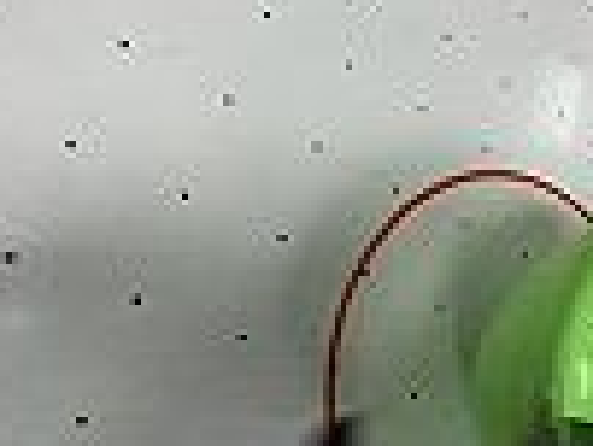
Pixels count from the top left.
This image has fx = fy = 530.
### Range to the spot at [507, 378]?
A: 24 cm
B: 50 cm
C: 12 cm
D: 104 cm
C

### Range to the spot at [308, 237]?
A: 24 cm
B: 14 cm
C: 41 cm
B

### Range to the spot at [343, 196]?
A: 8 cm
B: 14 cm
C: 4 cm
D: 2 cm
B

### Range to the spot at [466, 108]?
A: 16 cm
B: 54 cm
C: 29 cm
A

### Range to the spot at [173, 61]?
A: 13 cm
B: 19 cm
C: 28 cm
A

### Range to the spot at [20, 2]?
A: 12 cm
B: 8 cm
A

